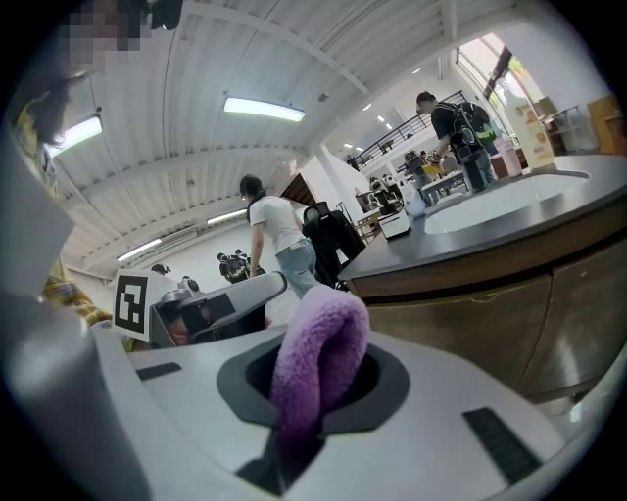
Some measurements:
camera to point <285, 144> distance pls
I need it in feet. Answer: 8.8
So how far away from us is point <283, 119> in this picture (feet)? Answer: 6.6
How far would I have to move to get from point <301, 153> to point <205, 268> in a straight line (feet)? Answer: 13.8
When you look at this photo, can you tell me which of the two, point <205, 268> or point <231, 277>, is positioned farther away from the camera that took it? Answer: point <205, 268>
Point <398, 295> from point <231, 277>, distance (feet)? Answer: 11.0
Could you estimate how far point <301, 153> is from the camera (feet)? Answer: 10.2
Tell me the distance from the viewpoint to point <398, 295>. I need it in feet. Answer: 0.9
